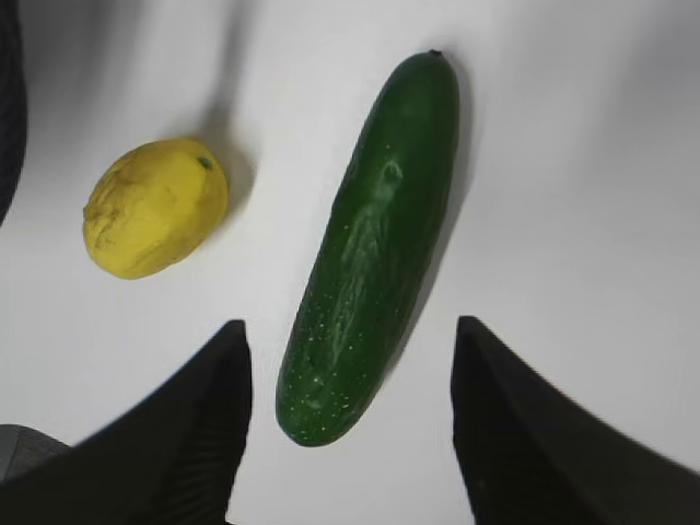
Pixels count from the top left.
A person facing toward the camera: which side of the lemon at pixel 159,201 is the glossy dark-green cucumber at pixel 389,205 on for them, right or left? left
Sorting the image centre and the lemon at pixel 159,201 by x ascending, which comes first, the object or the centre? the object
